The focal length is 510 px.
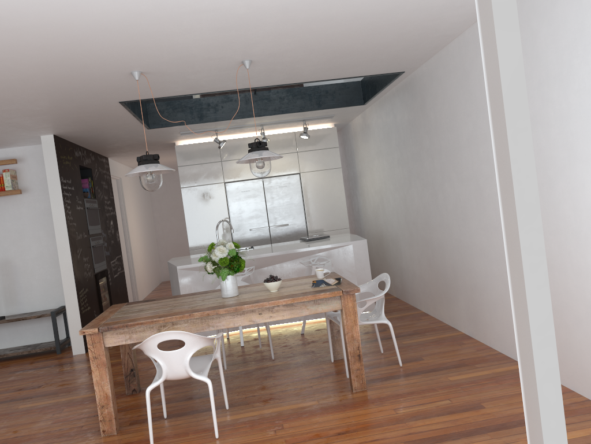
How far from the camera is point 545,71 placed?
9.89ft

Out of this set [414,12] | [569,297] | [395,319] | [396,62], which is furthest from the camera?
[395,319]

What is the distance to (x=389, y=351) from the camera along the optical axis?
4426 millimetres

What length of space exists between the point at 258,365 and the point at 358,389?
3.99 ft

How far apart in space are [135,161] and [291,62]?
5.69m

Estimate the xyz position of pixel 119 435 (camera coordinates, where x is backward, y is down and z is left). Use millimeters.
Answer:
(-3403, 1418, 1172)

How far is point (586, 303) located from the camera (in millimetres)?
2931

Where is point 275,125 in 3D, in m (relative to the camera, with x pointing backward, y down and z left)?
(-7.22, -1.36, 0.29)

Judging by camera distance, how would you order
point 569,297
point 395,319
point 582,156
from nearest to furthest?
point 582,156 → point 569,297 → point 395,319

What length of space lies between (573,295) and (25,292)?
5.94 meters

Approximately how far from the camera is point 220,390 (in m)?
4.02

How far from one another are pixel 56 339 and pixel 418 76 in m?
4.95

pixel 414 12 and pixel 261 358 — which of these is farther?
pixel 261 358

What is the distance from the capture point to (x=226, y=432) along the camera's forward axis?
323cm

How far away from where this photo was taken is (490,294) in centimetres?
407

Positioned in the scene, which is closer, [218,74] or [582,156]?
[582,156]

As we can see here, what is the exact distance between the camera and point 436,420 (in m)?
3.02

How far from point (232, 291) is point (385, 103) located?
3.27m

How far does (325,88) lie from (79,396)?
4369 mm

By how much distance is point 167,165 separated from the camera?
1050 cm

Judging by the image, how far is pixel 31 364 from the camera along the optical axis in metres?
5.66

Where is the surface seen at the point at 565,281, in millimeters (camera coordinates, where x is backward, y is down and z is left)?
(-3098, 358, -1633)
